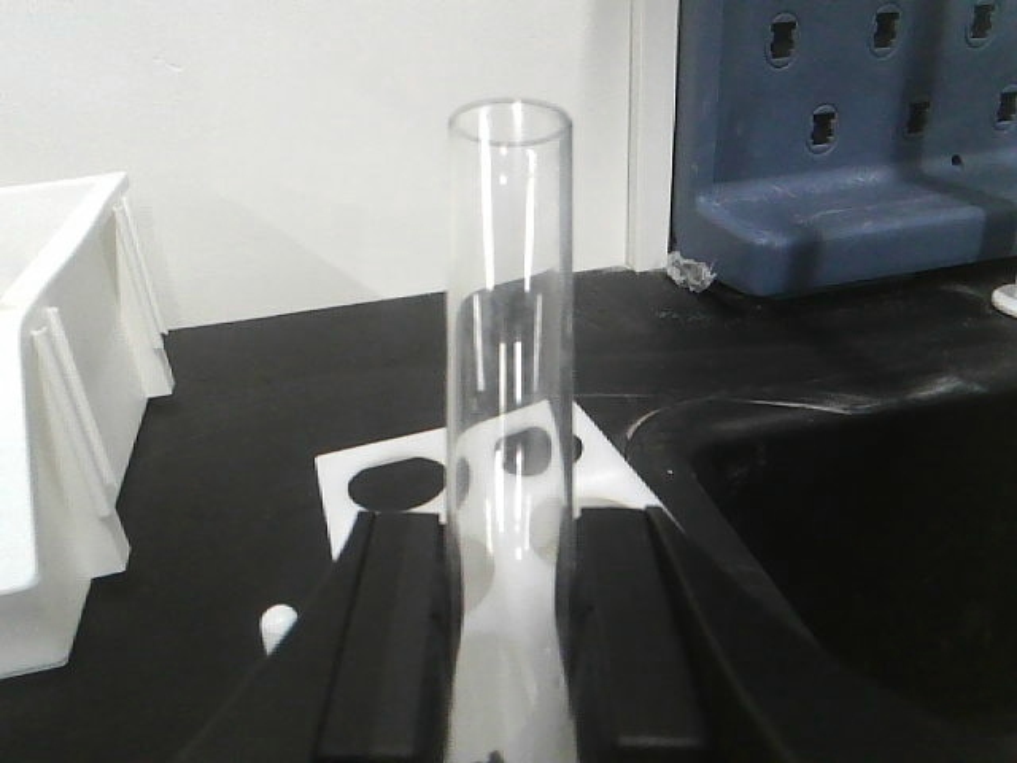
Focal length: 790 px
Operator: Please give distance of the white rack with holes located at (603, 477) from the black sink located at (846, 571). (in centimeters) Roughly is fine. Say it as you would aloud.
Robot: twenty-nine centimetres
